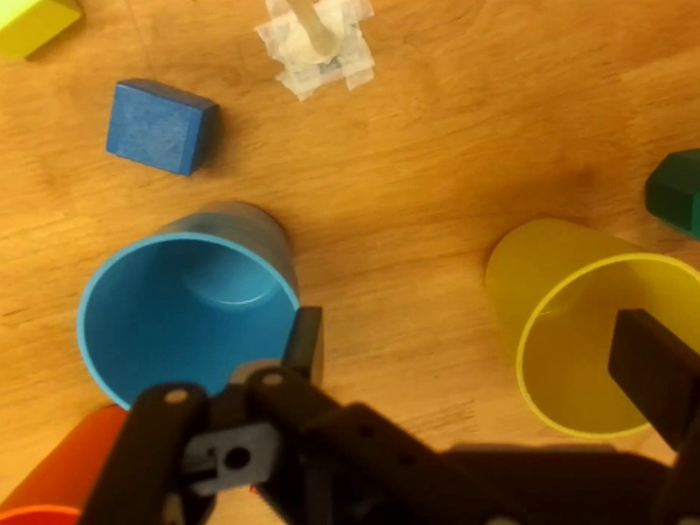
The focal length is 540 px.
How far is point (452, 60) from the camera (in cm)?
24.3
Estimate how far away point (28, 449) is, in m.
0.302
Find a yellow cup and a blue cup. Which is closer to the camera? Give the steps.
Yellow cup: pixel (570, 273), depth ≈ 19.2 cm
Blue cup: pixel (187, 312), depth ≈ 25.5 cm
Compare the depths: 19.2 < 25.5
Closer to the camera: yellow cup
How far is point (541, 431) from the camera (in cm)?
31.9
